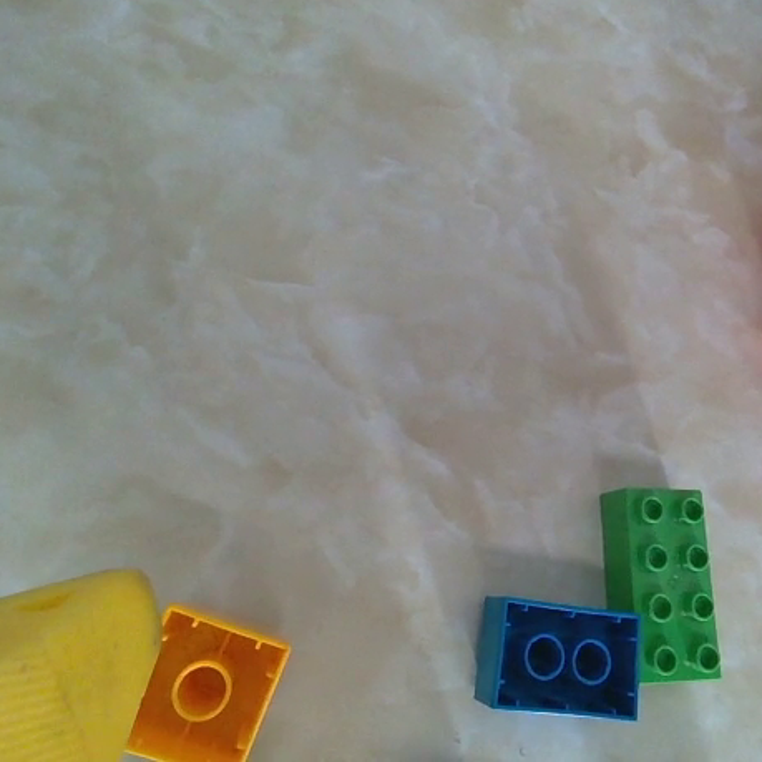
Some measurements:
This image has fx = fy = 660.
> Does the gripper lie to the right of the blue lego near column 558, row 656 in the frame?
No
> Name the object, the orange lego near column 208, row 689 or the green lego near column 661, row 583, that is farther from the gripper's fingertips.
green lego
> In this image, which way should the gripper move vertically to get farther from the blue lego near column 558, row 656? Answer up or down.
up
